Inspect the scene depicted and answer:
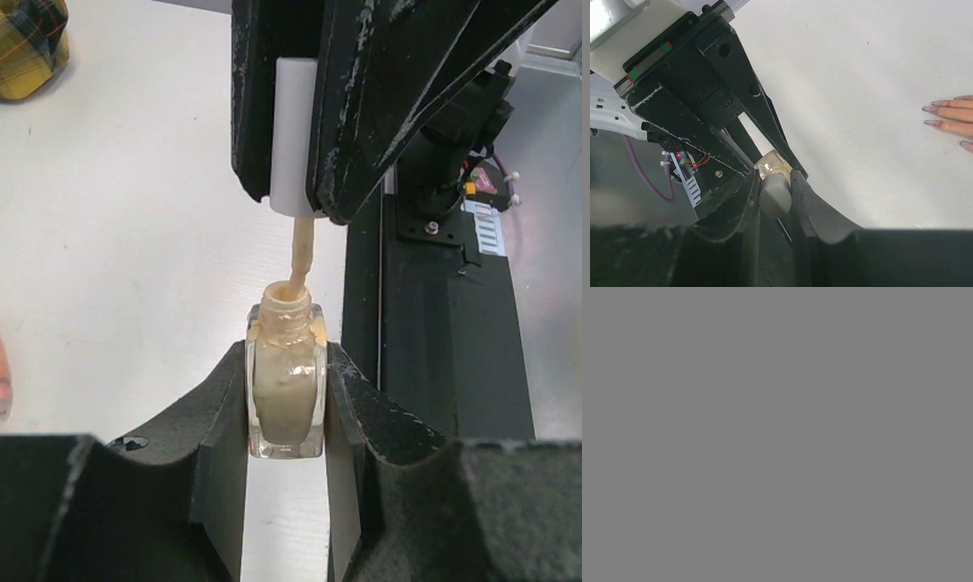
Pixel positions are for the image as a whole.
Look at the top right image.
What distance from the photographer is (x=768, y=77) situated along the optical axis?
1.764ft

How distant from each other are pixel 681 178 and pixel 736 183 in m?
0.128

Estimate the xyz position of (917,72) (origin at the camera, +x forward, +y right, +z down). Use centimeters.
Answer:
(43.3, 21.4, -11.2)

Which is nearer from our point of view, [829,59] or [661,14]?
[661,14]

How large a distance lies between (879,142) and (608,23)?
39.1 cm

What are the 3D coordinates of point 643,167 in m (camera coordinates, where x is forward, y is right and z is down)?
(0.590, -0.300, 0.052)

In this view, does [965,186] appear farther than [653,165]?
No

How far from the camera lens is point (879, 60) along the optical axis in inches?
18.20

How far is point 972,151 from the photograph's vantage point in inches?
14.43

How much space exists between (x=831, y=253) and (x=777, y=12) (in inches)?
24.09

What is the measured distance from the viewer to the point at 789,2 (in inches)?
22.60

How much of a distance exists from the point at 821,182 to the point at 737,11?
0.442m

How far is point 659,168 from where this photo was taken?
1.880ft

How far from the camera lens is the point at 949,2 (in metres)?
0.447

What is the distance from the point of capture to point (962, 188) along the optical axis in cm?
36.7

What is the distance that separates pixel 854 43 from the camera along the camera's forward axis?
490 millimetres

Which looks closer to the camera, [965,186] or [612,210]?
[965,186]
